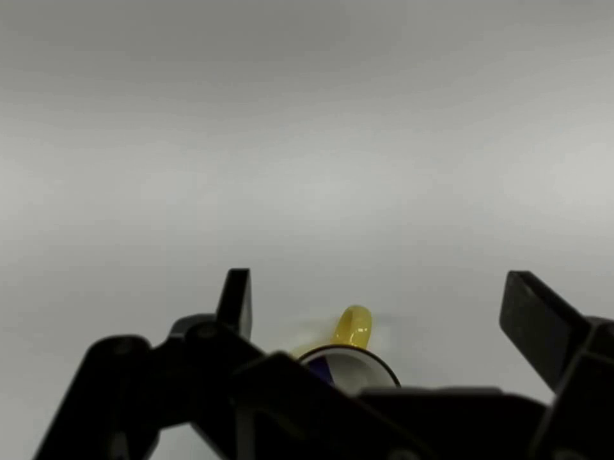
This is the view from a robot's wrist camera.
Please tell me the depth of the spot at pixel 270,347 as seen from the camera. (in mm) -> 418 mm, roughly.
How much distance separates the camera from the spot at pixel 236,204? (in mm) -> About 431 mm from the camera.
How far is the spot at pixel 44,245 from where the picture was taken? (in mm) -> It's about 405 mm away.
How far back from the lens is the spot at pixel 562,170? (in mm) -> About 473 mm from the camera.
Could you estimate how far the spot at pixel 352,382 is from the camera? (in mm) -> Around 407 mm.
